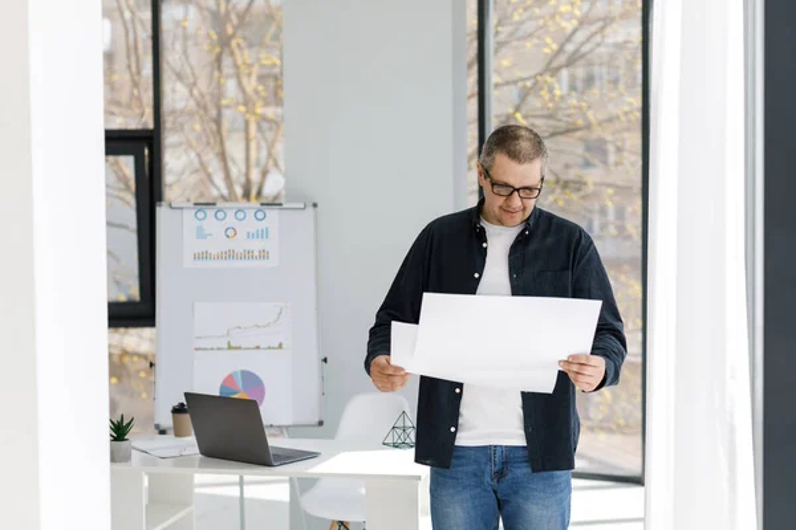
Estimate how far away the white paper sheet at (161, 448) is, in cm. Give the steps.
Edges: (131, 446), (197, 446)
Physical size ~ 24.0 cm
Size in the image = 197 - 131 = 66 px
Focal length ~ 910 px
Distance = focal length * physical size / size in the image = 910 * 24.0 / 66 = 330.9 cm
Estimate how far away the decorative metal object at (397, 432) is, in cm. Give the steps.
Edges: (402, 410), (402, 449)
Physical size ~ 16.8 cm
Size in the image = 449 - 410 = 39 px
Distance = focal length * physical size / size in the image = 910 * 16.8 / 39 = 392.0 cm
